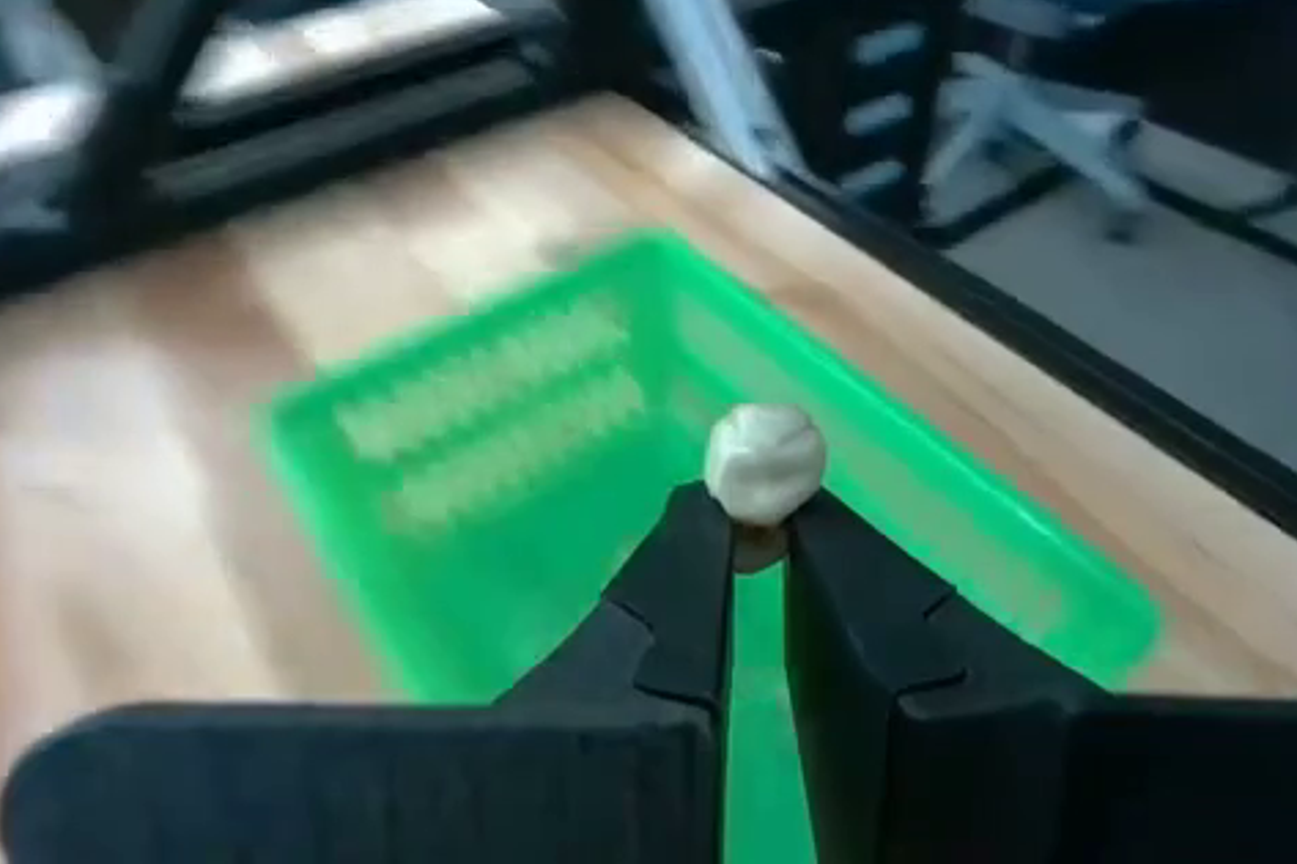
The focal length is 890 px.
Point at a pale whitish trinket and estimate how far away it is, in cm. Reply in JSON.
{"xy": [766, 459], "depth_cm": 9.7}
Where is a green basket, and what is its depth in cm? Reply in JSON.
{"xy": [889, 470], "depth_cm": 19.3}
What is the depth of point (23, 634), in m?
0.22
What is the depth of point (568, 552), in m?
0.23
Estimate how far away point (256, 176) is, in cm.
35.0
